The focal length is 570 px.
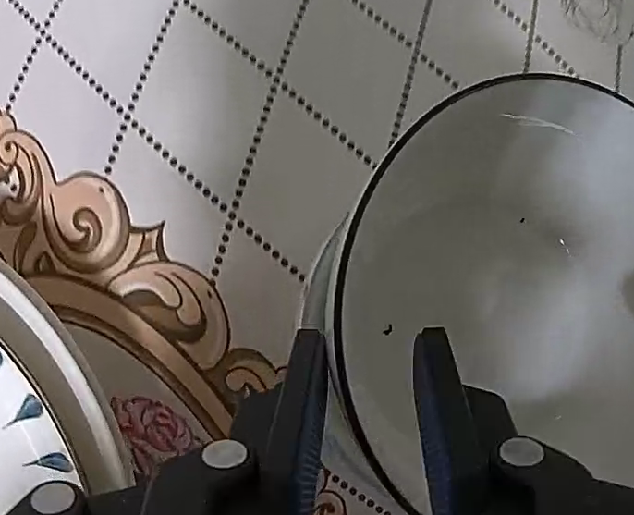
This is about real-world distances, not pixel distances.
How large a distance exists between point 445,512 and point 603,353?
0.122m

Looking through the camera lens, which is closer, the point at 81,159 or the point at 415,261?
the point at 415,261

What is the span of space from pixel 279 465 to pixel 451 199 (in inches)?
4.51

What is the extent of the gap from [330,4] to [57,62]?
0.422 feet

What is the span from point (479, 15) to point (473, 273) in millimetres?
148

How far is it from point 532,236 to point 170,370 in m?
0.147

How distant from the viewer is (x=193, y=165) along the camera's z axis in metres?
0.230

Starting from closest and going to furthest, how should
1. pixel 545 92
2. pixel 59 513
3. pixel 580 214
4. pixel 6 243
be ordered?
1. pixel 59 513
2. pixel 545 92
3. pixel 580 214
4. pixel 6 243

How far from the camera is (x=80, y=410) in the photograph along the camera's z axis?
0.574 ft

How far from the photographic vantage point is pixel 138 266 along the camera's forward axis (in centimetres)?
22.3

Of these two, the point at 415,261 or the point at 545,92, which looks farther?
the point at 415,261

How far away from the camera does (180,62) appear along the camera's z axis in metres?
0.233

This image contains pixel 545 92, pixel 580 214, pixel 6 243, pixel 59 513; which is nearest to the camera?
pixel 59 513

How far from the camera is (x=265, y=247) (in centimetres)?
23.1

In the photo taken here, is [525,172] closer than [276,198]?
Yes

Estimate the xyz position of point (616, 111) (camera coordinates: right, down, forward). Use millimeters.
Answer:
(88, -42, 147)

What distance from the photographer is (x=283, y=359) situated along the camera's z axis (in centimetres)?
22.8

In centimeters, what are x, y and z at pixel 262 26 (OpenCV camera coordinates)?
(-2.6, -10.3, 23.9)

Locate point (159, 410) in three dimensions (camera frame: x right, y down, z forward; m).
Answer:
(-0.064, 0.062, 0.219)

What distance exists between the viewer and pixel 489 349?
0.181 metres

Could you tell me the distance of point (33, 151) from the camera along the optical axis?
220 mm

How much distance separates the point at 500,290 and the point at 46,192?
0.599 ft

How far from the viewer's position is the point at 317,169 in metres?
0.237
